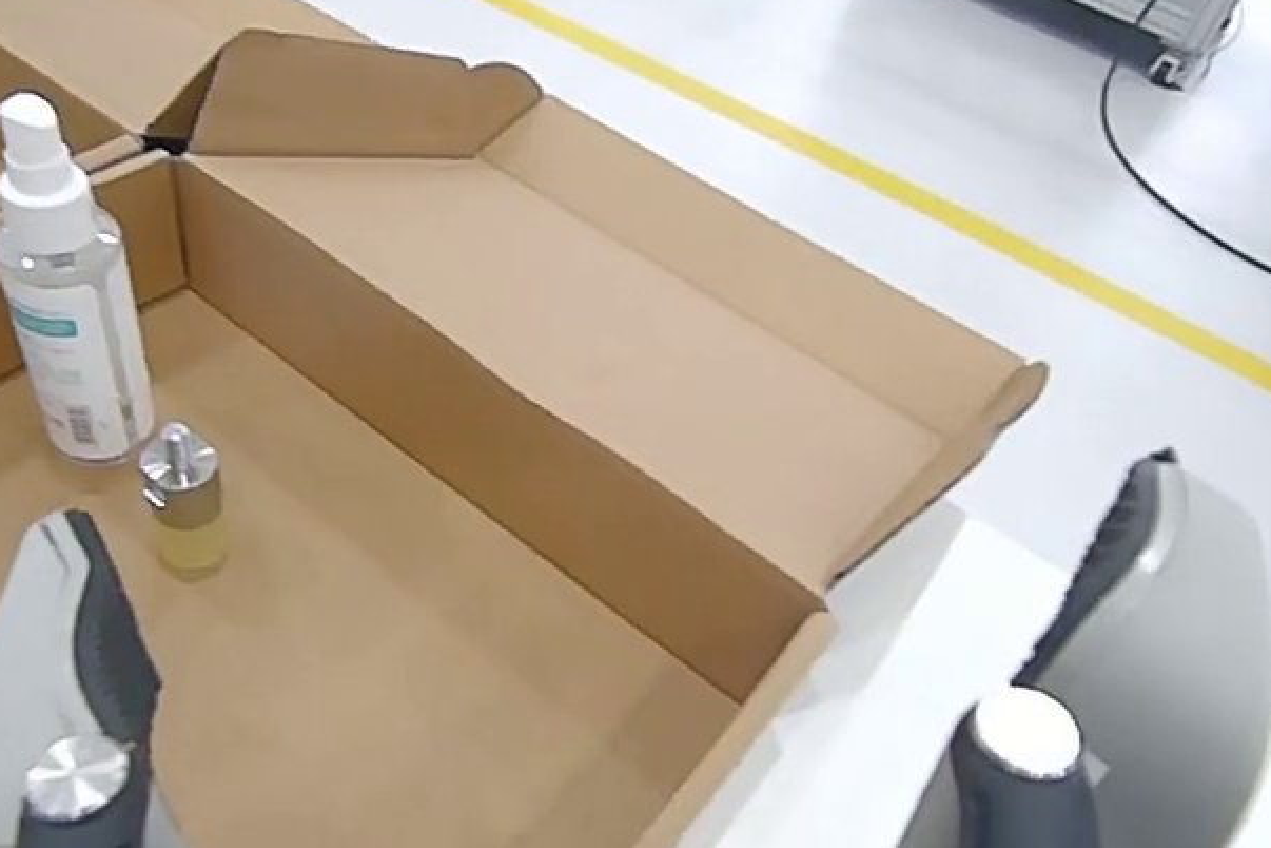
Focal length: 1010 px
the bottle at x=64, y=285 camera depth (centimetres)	32.6
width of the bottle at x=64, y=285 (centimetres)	4.0
